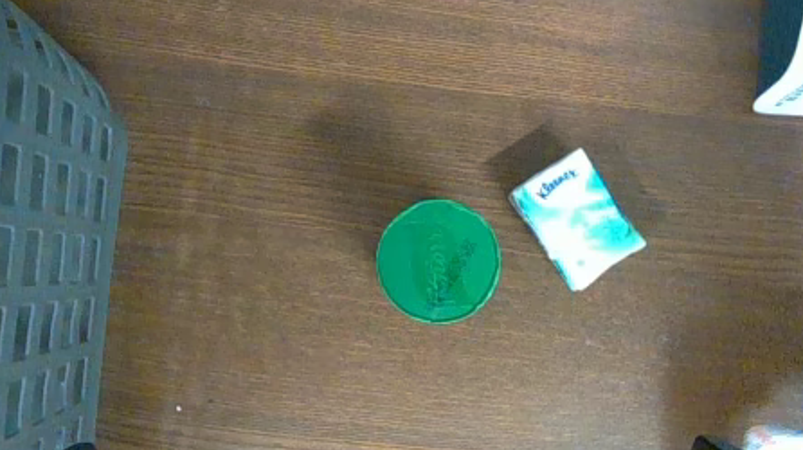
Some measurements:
Measure the width of the green-lidded jar near (440,254) from the image. Give it in inches.

From the image, the width of the green-lidded jar near (440,254) is estimated at 2.5 inches.

The green-lidded jar near (440,254) is how far from the camera in inches?

Seen from the camera, the green-lidded jar near (440,254) lies at a depth of 12.2 inches.

